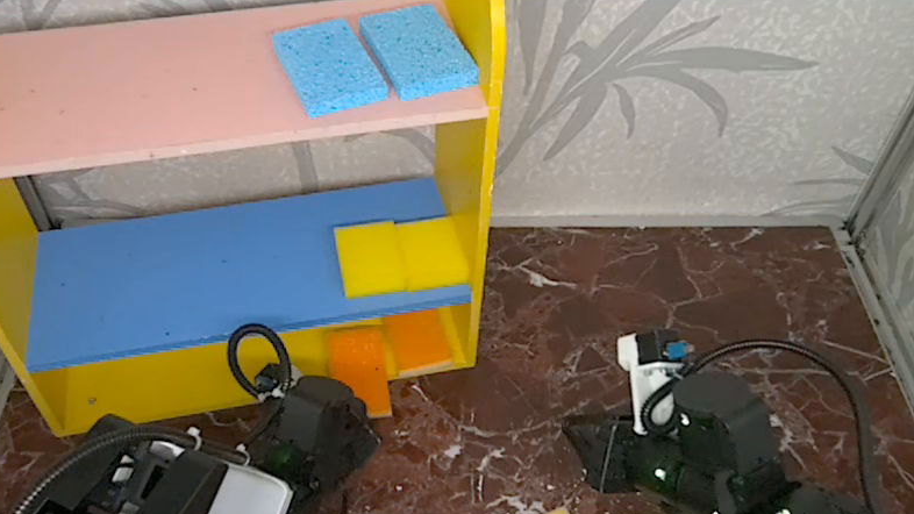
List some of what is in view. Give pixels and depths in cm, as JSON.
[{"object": "yellow sponge near shelf", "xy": [434, 258], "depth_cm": 97.3}, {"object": "yellow sponge", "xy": [372, 259], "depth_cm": 96.9}]
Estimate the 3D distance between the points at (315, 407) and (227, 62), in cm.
33.3
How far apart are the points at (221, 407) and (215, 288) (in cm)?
16.2
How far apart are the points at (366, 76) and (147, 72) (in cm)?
20.8
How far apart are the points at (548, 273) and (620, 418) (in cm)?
44.2
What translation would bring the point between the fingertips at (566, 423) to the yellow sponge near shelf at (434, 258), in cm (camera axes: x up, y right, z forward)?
16.9, -12.8, 12.8
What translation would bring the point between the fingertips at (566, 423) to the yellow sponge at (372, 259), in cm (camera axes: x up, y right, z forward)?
16.7, -19.8, 12.4
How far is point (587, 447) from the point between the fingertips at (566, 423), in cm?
3.2
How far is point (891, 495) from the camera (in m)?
0.97
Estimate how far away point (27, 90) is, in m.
0.78
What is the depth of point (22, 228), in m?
1.02
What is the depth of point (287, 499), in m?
0.73
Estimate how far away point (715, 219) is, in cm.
127.6
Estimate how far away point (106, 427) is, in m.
0.57
